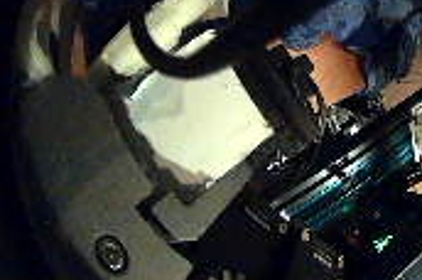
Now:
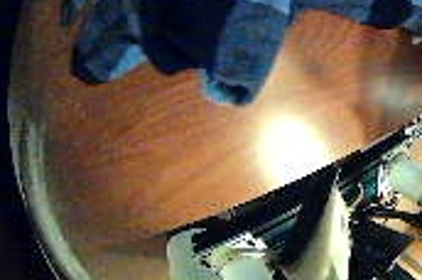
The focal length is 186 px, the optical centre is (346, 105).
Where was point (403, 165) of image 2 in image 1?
out of view
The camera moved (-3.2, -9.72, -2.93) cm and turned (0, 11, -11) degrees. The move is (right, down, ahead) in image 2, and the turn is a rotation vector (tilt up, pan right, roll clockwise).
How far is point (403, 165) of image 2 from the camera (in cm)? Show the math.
Match in image 1: out of view, so can't triangulate
Depth by eye ≈ 47.7 cm
